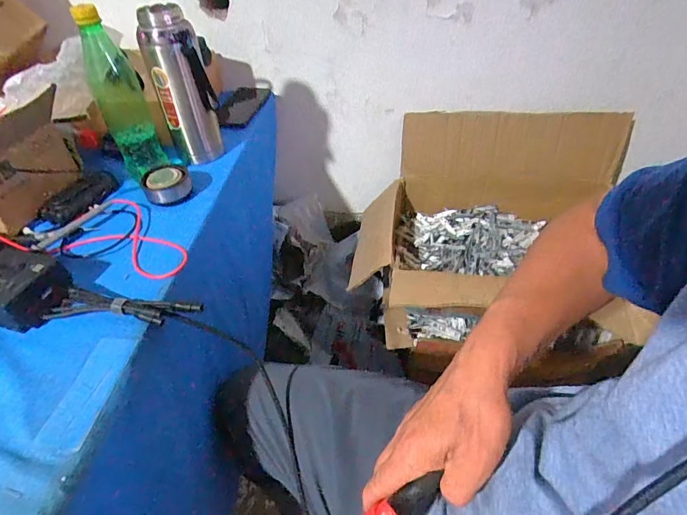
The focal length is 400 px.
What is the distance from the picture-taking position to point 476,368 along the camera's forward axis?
29.3cm

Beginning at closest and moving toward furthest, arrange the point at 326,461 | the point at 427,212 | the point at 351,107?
1. the point at 326,461
2. the point at 351,107
3. the point at 427,212

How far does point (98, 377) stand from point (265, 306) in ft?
2.035

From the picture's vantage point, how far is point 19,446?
0.346 metres

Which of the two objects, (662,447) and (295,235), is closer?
(662,447)

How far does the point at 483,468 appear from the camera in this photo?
26.4 cm

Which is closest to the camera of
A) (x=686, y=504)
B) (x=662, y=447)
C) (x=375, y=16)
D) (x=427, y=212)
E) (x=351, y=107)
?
(x=686, y=504)

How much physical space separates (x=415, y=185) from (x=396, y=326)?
1.119ft

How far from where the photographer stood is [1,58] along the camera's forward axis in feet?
2.240

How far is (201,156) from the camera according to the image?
0.675 metres

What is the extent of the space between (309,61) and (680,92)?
790mm

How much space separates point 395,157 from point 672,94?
23.51 inches

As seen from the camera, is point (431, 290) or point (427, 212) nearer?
point (431, 290)

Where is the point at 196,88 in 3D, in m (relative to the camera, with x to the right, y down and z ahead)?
(-0.223, -0.257, 0.614)

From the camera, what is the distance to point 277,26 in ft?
2.703

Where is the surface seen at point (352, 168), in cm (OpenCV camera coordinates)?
(2.3, -23.1, 104.2)

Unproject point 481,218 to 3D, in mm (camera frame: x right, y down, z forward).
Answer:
(336, -94, 987)

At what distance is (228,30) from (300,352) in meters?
0.755

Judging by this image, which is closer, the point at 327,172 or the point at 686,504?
the point at 686,504

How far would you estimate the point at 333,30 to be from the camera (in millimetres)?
823

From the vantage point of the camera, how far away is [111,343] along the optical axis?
1.380ft

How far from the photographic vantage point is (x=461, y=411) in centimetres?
28.0

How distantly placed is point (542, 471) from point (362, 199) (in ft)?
2.868
